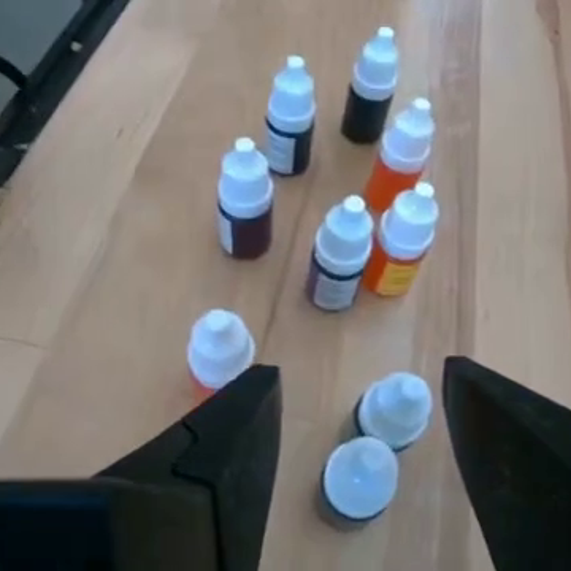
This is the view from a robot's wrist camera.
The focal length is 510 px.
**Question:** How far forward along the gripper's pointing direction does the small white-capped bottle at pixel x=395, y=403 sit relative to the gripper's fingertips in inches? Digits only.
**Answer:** 0.4

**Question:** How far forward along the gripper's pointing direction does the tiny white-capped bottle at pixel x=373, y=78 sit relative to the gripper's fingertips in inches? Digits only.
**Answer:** 4.7

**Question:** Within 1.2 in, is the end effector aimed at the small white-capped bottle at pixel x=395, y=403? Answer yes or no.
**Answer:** yes

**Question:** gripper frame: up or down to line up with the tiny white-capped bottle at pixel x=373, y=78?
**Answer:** up

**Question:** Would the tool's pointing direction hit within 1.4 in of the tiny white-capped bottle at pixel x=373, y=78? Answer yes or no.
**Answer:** no

